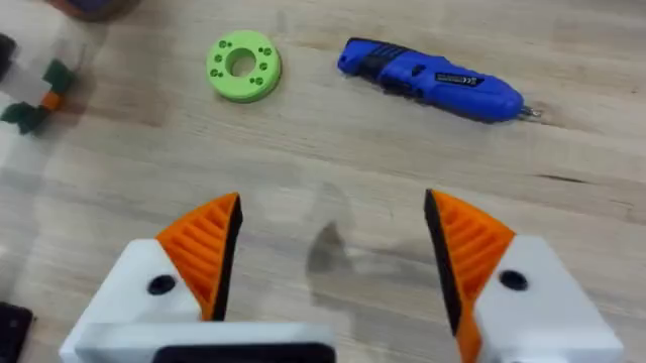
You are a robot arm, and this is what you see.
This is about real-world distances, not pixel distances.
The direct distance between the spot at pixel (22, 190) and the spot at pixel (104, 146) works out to 11.7 centimetres.
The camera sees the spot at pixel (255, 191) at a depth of 43.5 centimetres.
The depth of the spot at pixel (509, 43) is 43.6 centimetres.
